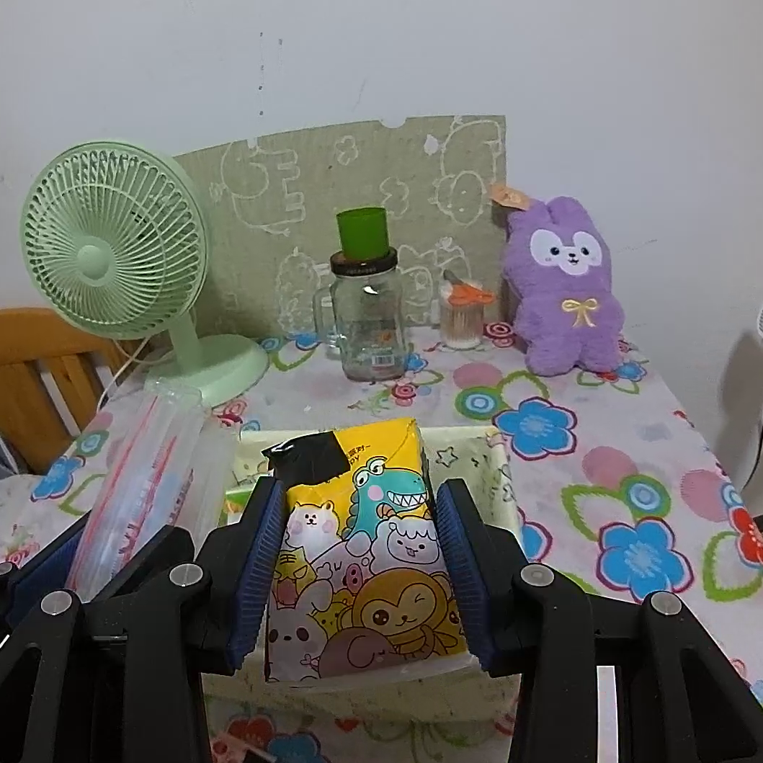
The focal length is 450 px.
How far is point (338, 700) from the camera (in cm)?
16.7
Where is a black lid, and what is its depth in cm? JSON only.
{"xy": [341, 266], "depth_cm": 43.8}
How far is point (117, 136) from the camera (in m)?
0.488
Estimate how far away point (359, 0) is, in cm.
38.7
